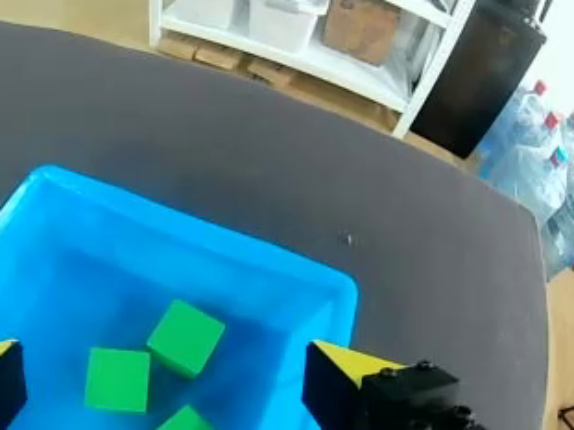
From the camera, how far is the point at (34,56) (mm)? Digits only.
309
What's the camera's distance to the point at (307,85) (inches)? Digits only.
61.5
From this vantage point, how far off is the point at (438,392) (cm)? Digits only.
7.4
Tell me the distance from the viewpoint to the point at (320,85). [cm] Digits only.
157.9
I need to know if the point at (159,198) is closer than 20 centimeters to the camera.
nope
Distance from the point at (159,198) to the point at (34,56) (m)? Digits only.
0.226
